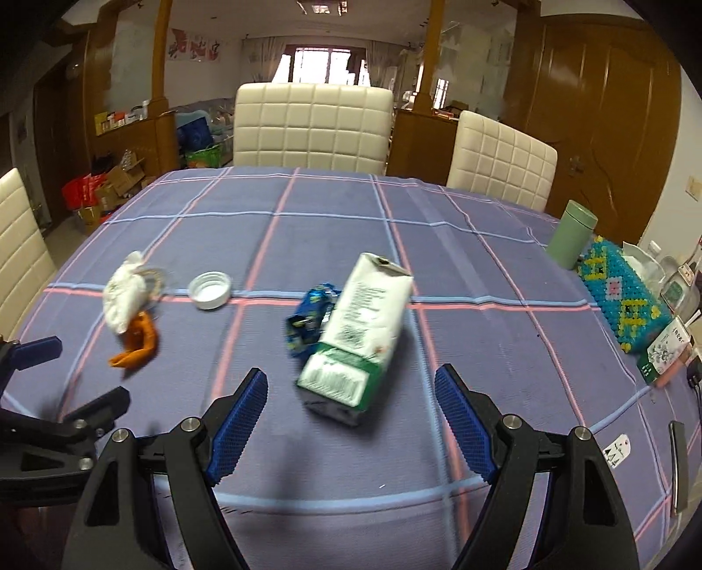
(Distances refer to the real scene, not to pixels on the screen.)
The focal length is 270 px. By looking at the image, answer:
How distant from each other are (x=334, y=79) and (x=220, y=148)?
3.797 meters

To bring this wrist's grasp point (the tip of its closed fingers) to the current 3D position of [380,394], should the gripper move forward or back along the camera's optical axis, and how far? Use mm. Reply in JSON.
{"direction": "forward", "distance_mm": 48}

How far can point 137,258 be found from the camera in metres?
0.194

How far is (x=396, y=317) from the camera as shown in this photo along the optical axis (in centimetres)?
15.9

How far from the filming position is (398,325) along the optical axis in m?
0.160

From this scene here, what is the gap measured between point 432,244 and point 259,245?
21.5 cm

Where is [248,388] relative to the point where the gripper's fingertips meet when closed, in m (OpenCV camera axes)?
(-0.041, -0.001, -0.034)

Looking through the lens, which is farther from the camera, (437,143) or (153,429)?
(437,143)

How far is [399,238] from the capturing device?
1.092 ft

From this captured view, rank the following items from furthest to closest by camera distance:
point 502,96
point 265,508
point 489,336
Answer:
point 502,96
point 489,336
point 265,508

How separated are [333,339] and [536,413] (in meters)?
0.181

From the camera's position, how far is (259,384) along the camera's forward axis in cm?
10.4

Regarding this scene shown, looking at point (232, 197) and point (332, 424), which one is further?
point (232, 197)

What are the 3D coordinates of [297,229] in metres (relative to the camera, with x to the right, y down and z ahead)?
(-0.065, -0.083, 0.318)

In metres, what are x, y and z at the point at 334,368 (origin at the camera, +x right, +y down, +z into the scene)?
(-0.008, 0.036, 0.133)

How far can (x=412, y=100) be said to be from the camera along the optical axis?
1.493 m

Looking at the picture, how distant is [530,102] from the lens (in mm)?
1236

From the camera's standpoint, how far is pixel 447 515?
11.5 centimetres

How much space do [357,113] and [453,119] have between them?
58.24 inches

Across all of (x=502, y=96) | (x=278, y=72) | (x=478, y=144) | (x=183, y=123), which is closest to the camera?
(x=478, y=144)

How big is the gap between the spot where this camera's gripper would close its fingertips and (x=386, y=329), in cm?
3.5

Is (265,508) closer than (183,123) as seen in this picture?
Yes

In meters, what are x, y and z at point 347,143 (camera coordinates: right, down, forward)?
(-0.009, -0.377, 0.578)

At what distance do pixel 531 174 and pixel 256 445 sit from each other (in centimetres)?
94.2

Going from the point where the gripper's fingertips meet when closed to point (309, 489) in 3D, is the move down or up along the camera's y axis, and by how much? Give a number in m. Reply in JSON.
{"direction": "down", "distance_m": 0.072}

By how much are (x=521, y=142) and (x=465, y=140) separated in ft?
0.689

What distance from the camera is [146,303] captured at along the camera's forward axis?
20.0 centimetres
